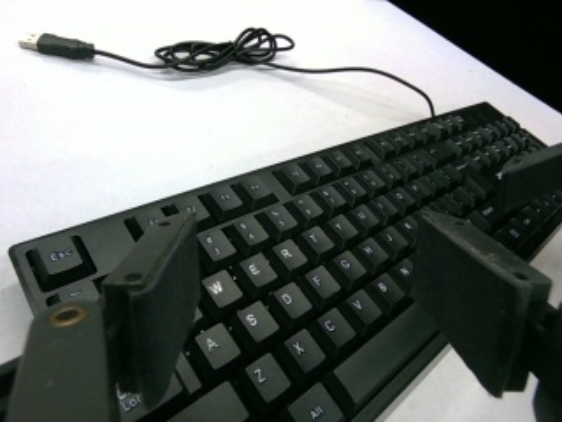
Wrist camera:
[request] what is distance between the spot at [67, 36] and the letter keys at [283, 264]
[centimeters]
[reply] approximately 25 cm
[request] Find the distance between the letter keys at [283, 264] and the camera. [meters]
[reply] approximately 0.17 m
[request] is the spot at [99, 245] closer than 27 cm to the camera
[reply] yes
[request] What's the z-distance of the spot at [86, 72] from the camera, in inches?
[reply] approximately 10 in
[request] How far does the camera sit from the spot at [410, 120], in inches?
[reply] approximately 14 in
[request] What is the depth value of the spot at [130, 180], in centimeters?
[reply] approximately 21 cm
